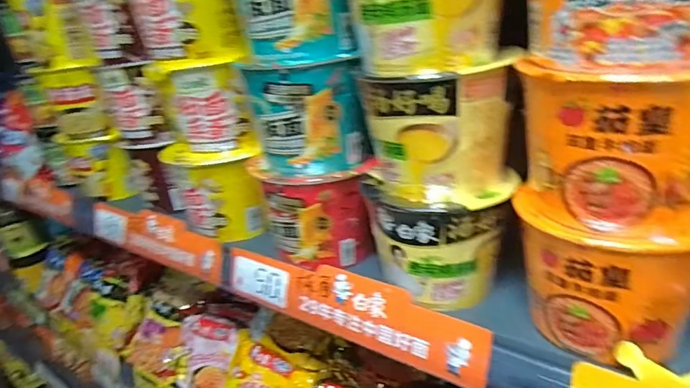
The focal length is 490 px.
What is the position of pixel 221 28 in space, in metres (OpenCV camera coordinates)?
(-0.133, -0.178, 0.515)

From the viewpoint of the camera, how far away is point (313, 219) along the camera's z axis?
0.480m

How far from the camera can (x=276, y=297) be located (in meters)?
0.524

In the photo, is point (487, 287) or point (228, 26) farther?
point (228, 26)

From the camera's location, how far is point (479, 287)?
16.87 inches

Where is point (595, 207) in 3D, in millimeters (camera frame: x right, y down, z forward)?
(159, 8, 319)

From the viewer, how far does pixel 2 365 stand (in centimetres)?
204.2

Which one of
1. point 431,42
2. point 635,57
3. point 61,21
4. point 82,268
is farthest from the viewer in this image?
point 82,268

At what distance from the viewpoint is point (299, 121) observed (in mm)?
445

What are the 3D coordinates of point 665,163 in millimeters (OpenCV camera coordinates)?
(184, -18, 290)

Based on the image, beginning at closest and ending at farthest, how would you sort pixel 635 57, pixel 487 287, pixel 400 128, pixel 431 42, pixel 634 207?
1. pixel 635 57
2. pixel 634 207
3. pixel 431 42
4. pixel 400 128
5. pixel 487 287

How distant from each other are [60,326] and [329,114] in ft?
3.396

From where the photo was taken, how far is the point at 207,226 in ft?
1.950

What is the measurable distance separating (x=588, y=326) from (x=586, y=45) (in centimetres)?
19.2

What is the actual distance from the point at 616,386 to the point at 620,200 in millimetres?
130

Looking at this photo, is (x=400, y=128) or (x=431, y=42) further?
(x=400, y=128)

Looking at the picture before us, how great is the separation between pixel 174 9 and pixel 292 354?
51.2cm

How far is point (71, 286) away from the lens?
1.172 metres

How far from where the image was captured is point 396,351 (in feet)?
1.423

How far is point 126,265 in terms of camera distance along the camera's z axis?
1.050 metres

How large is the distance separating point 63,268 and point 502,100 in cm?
116.2

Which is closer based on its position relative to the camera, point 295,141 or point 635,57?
point 635,57

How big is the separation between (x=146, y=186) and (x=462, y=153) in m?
0.505
